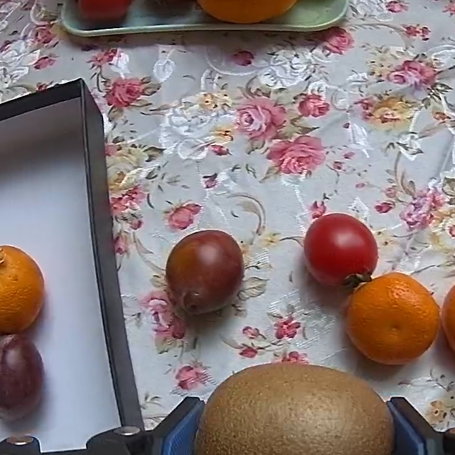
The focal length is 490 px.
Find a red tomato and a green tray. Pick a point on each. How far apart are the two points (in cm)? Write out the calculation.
Red tomato: at (339, 243), depth ≈ 21.1 cm
Green tray: at (324, 6), depth ≈ 27.0 cm
Gap in the image plane ≈ 15.8 cm
Depth gap = 27.0 − 21.1 = 5.9 cm
Distance = √(gap in the image plane² + depth gap²) = √(15.8² + 5.9²) = 16.9 cm
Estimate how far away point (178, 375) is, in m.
0.219
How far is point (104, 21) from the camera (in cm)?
25.8
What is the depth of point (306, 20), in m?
0.266
